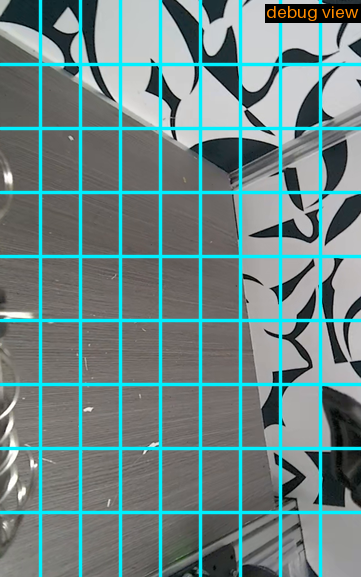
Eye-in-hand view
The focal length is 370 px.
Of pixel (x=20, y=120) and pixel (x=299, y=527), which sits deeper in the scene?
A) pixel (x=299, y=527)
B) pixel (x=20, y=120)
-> A
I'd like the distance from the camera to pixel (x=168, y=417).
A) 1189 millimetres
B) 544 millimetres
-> B
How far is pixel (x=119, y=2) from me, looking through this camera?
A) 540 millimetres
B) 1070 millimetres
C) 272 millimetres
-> A
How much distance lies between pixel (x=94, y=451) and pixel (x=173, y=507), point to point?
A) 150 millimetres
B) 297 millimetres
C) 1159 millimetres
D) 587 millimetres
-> A
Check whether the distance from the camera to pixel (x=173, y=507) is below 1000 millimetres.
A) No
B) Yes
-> B
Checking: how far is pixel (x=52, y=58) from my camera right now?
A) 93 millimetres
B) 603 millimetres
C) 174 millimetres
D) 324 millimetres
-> B
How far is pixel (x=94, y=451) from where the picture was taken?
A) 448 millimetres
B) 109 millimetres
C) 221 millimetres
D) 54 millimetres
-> A
